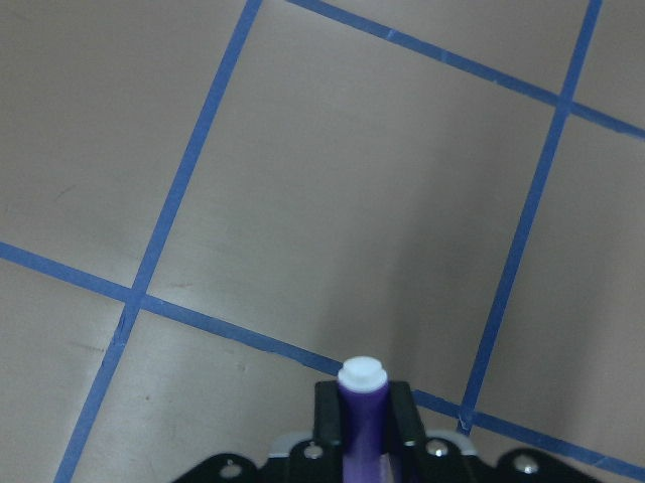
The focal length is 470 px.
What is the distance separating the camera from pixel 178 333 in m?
0.312

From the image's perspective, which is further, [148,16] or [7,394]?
[148,16]

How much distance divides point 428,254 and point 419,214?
2.9 cm

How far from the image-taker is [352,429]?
13.8 centimetres

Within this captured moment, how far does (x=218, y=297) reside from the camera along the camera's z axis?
31.6 cm

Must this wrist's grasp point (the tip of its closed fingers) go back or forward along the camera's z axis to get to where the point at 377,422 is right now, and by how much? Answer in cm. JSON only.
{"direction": "back", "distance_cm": 2.2}

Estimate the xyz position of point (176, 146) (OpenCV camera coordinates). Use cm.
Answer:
(-10.4, -6.5, 32.2)

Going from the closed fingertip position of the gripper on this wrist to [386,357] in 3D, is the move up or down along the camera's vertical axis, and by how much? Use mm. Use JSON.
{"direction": "down", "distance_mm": 23}

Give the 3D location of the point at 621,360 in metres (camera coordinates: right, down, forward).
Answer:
(0.215, 0.088, 0.339)

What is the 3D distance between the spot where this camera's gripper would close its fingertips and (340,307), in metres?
0.163

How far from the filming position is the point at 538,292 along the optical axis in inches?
13.28

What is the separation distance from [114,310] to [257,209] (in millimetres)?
116

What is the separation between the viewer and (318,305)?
32.2 centimetres

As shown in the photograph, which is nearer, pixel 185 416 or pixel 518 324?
pixel 185 416

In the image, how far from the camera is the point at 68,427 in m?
0.301

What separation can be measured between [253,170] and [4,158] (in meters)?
0.165

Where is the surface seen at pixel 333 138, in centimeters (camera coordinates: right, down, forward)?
(0.4, -7.3, 33.3)

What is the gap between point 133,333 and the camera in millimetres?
309

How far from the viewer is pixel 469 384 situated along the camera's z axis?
12.87 inches

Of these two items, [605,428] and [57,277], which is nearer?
[57,277]

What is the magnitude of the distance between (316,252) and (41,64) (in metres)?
0.228

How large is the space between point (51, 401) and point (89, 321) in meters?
0.056

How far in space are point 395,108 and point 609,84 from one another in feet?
0.556

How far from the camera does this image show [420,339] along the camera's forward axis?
1.071 ft

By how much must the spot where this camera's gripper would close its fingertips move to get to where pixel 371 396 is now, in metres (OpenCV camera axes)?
(0.001, -0.013, -0.025)
